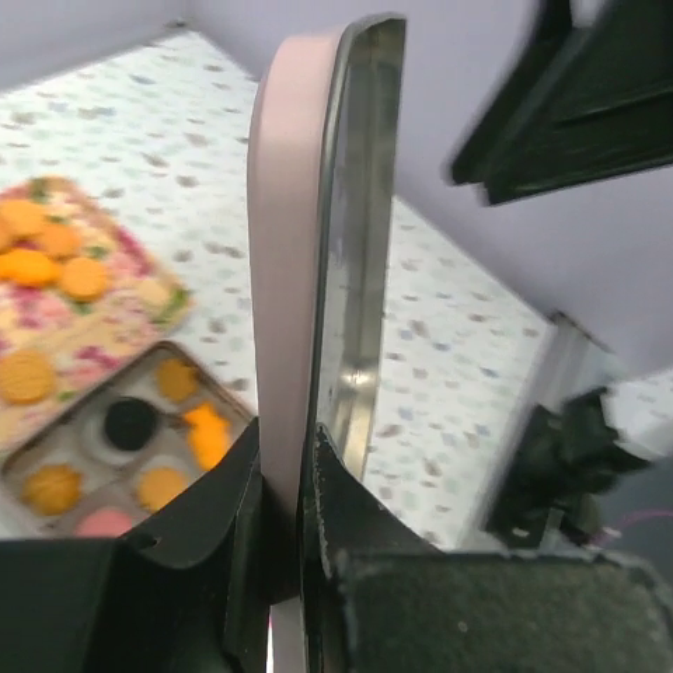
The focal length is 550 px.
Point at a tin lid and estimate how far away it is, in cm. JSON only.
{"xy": [325, 115], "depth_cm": 8.3}
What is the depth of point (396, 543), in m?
0.08
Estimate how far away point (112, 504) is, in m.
0.43
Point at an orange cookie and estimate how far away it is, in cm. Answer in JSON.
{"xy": [84, 279], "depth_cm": 51.7}
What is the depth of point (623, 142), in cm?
19.2
